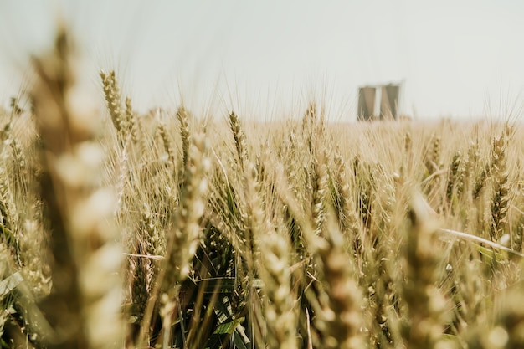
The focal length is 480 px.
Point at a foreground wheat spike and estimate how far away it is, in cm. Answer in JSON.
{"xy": [181, 238], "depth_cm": 20.9}
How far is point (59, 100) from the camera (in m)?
0.150
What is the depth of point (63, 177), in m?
0.147
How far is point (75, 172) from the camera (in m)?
0.148
